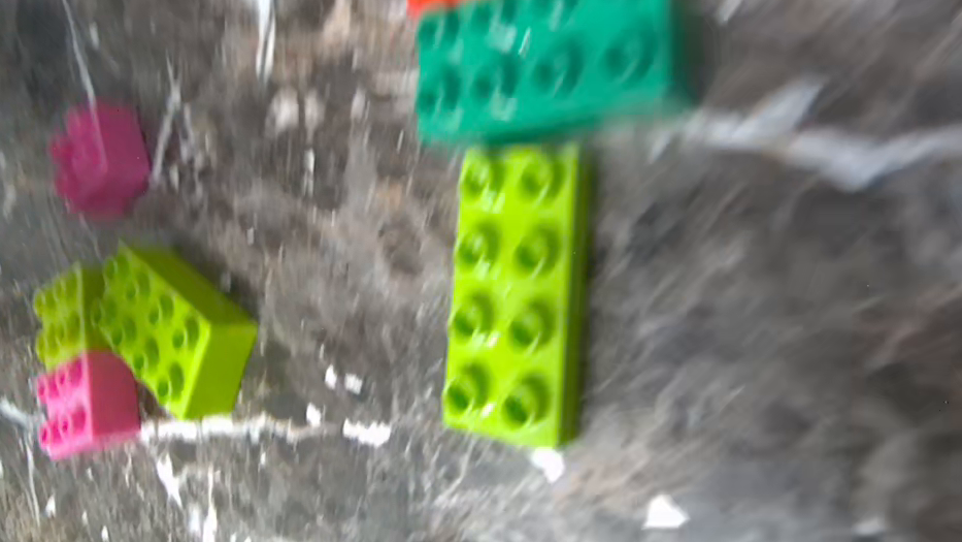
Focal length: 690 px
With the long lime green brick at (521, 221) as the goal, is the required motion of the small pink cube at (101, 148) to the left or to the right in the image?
right

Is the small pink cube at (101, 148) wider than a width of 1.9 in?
no

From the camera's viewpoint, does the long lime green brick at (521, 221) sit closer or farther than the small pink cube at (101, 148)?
closer

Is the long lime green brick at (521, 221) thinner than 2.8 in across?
yes

